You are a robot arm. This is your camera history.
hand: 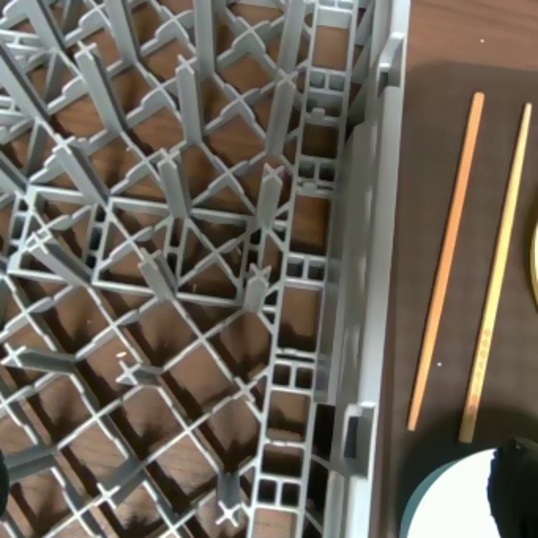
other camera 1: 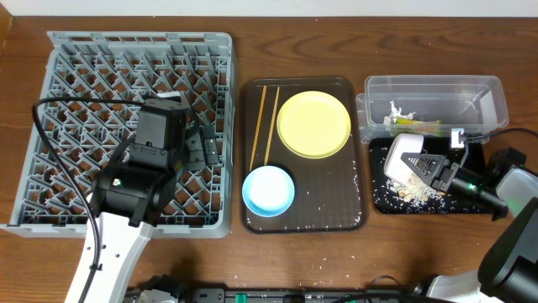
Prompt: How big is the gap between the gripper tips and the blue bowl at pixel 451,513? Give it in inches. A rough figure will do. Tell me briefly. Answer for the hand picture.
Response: Around 9 inches, I'd say.

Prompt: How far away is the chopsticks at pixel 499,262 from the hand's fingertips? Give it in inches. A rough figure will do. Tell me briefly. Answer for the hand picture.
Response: Around 12 inches, I'd say.

